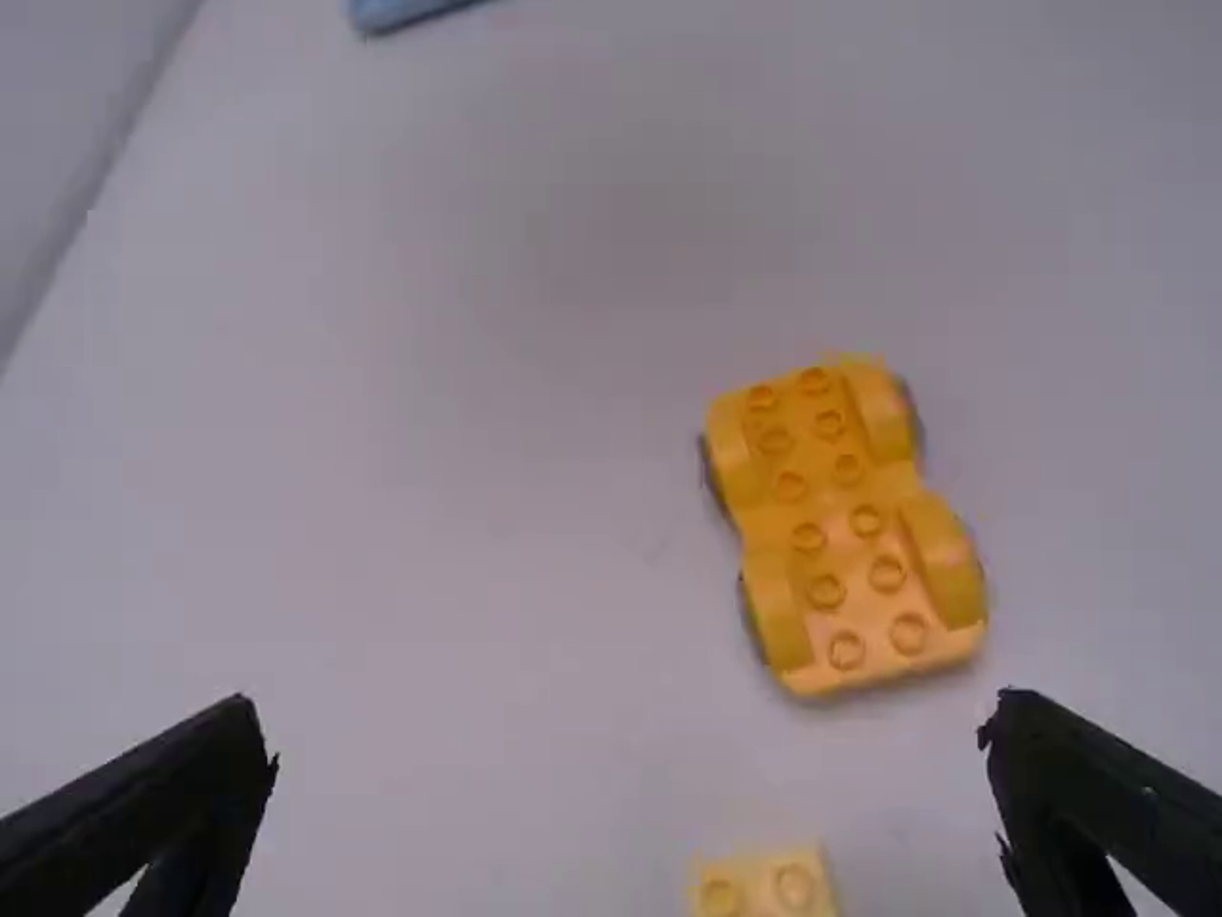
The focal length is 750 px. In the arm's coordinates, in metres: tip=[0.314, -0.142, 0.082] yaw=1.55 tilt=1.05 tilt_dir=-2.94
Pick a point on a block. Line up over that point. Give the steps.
Block: at (764, 889)
Going straight down, the gripper lands at: (799, 830)
Gap right in the picture: about -0.006 m
Gap up in the picture: about -0.014 m
Picture right, in the arm's axes = (cos(yaw), sin(yaw)) = (cos(1.55), sin(1.55)) = (0.021, 1.000)
Picture up, in the arm's axes = (-sin(yaw), cos(yaw)) = (-1.000, 0.021)
Move = gap right * picture right + gap up * picture up = -0.006 * (0.021, 1.000) + (-0.014) * (-1.000, 0.021) = (0.014, -0.006) m
Target = tip + move = (0.314, -0.142) + (0.014, -0.006) = (0.328, -0.148) m
Length of the move = sqrt(0.014^2 + (-0.006)^2) = 0.015 m
Already lined up (within 0.02 m)? 0.015 < 0.02, so yes
